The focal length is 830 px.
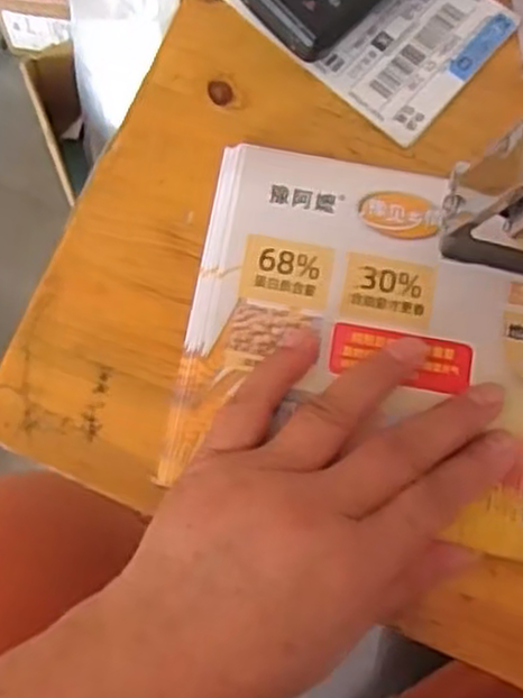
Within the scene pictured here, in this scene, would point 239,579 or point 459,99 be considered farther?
point 459,99

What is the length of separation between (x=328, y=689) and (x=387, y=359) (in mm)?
603

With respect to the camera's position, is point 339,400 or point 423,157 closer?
point 339,400

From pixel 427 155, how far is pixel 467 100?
3.0 cm

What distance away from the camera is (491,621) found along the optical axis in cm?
32.5

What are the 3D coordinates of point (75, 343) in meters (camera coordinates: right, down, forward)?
(-0.075, -0.002, 0.329)

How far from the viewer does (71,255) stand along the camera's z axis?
33.4 centimetres

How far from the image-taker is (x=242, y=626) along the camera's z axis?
0.267 meters

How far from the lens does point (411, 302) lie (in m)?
0.330

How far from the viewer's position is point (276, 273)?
1.072 feet

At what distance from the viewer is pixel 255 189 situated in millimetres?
332

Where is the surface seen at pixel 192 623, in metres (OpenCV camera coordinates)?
(-0.023, 0.089, 0.271)

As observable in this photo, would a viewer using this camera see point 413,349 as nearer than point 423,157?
Yes

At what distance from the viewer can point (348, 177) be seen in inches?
13.26

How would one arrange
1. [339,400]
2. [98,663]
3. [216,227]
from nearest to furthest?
[98,663]
[339,400]
[216,227]

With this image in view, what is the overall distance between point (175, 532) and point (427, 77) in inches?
8.55

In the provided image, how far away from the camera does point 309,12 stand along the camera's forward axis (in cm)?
33.3

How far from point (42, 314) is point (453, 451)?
0.545 feet

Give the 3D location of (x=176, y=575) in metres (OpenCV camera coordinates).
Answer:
(-0.028, 0.075, 0.277)

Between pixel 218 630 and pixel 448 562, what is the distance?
0.090 meters

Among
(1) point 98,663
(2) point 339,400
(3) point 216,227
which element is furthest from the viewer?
(3) point 216,227

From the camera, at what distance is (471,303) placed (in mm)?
332

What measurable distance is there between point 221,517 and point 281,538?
2.1 cm
